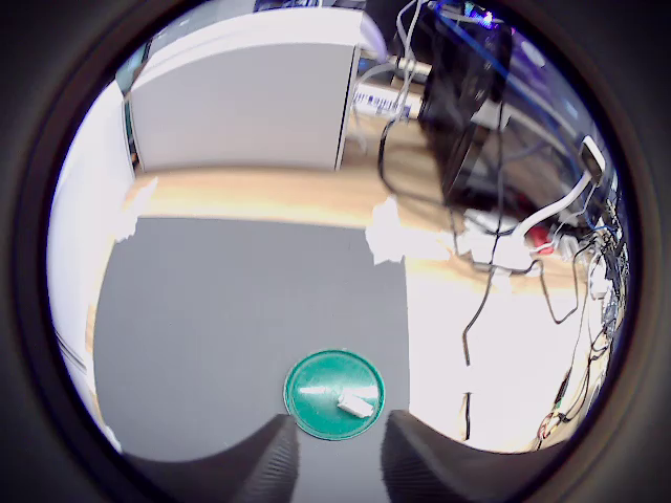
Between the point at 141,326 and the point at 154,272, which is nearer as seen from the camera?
the point at 141,326

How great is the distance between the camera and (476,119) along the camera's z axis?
248 millimetres

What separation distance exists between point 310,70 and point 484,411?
1.331 ft

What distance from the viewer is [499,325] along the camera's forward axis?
0.282 meters

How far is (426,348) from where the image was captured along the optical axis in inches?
10.42

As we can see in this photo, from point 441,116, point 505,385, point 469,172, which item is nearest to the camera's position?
point 505,385

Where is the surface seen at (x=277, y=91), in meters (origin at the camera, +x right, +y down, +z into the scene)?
(-0.069, -0.190, 0.272)

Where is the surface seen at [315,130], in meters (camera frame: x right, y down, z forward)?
(-0.028, -0.156, 0.326)

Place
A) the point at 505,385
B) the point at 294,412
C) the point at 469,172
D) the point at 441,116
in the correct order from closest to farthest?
1. the point at 294,412
2. the point at 505,385
3. the point at 469,172
4. the point at 441,116

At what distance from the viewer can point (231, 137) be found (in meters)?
0.332

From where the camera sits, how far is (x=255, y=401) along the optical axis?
0.220 meters

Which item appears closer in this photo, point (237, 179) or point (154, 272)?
point (154, 272)

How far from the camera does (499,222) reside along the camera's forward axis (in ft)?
0.980

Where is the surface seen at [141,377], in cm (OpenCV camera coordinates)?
(-21.1, 12.6, 20.3)

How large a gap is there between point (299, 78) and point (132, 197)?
0.315m

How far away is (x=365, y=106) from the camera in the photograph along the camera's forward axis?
502 mm

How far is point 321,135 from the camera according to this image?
13.11 inches

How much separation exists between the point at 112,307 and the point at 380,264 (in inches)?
13.35

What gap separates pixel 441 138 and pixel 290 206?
0.771ft

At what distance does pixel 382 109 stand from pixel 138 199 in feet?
1.550

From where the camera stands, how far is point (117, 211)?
1.037 feet

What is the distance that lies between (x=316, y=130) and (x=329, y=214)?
10.6cm
